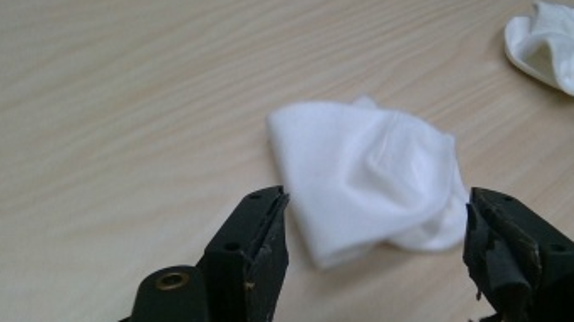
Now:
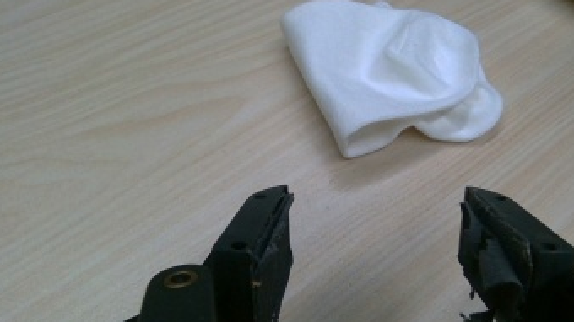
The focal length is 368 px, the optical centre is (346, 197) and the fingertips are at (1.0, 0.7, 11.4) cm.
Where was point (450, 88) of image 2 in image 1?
[425, 200]
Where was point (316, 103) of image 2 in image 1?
[293, 212]
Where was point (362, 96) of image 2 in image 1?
[339, 211]
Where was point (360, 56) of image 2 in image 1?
[340, 160]
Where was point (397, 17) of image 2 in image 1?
[379, 117]
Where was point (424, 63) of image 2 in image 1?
[401, 174]
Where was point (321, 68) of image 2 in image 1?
[301, 179]
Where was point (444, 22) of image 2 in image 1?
[423, 128]
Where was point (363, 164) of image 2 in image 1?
[336, 274]
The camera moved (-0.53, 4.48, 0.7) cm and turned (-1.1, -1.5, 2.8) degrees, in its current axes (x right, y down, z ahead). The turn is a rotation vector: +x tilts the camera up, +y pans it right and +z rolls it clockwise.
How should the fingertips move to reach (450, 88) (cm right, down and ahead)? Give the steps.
Same point in image 1: (425, 200)
Lens distortion: small
Without the rotation = (425, 200) rotated by (1.1, 1.5, -2.8) degrees = (435, 189)
Shift in y = 189 − 88 = 101 px
Pixels from centre = 189 − 197 = -8 px
Depth = (focal length × move down − pixels from centre × move ahead) / shift = (368 × 4.48 − (-8) × 0.7) / 101 = (1648.64 − (-5.6)) / 101 = 1654.24 / 101 = 16.4 cm
Right of the camera = (x − centre x) × depth / focal length = (450 − 346) × 16.4 / 368 = 4.6 cm
Down from the camera = (y − centre y) × depth / focal length = (88 − 197) × 16.4 / 368 = -4.9 cm
Offset = (right, down, depth) − fingertips = (4.6, -4.9, 16.4) − (1.0, 0.7, 11.4) = (3.6, -5.6, 5.0) cm
Between the fingers? no
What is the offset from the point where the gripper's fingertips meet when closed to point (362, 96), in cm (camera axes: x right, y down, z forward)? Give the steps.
Same point in image 1: (339, 211)
Lens distortion: small
Without the rotation = (339, 211) rotated by (1.1, 1.5, -2.8) degrees = (349, 204)
Shift in y = 204 − 96 = 108 px
Pixels from centre = 204 − 197 = 7 px
Depth = (focal length × move down − pixels from centre × move ahead) / shift = (368 × 4.48 − 7 × 0.7) / 108 = (1648.64 − 4.9) / 108 = 1643.74 / 108 = 15.2 cm
Right of the camera = (x − centre x) × depth / focal length = (362 − 346) × 15.2 / 368 = 0.7 cm
Down from the camera = (y − centre y) × depth / focal length = (96 − 197) × 15.2 / 368 = -4.2 cm
Offset = (right, down, depth) − fingertips = (0.7, -4.2, 15.2) − (1.0, 0.7, 11.4) = (-0.3, -4.9, 3.8) cm
Between the fingers? no
